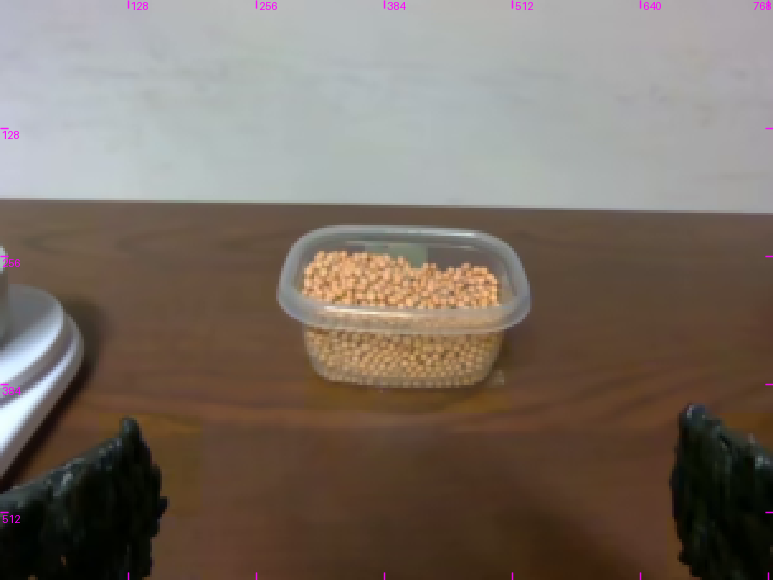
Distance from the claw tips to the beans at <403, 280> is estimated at 290 mm.
